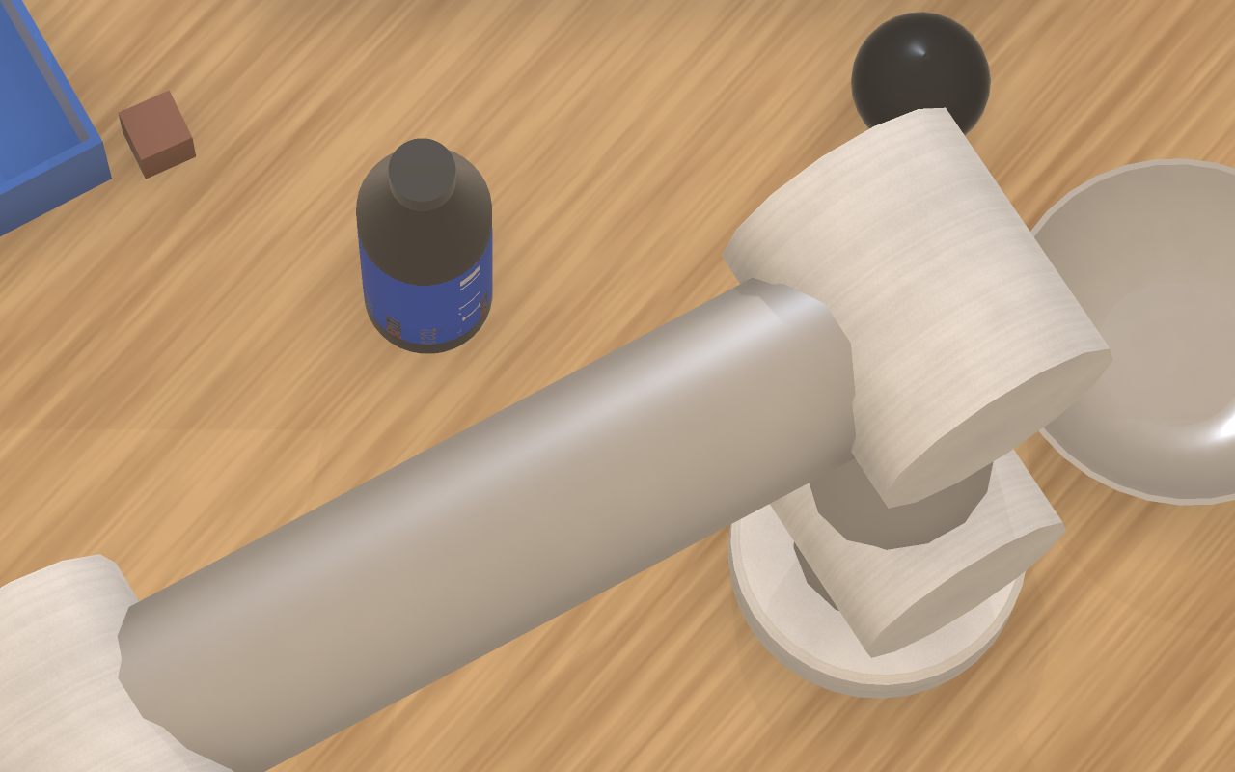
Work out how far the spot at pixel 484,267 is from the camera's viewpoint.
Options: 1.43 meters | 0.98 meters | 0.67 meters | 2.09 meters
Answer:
2.09 meters
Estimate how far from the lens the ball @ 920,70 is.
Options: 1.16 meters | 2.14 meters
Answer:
2.14 meters
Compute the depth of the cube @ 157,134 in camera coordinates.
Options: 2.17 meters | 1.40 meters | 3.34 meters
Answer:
2.17 meters
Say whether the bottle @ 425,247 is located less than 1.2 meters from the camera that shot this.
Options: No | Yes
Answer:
No
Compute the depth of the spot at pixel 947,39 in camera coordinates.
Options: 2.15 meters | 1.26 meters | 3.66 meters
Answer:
2.15 meters
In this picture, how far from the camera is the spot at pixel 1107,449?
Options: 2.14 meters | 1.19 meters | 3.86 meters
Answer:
2.14 meters
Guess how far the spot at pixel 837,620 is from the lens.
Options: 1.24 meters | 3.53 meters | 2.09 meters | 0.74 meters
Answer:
2.09 meters
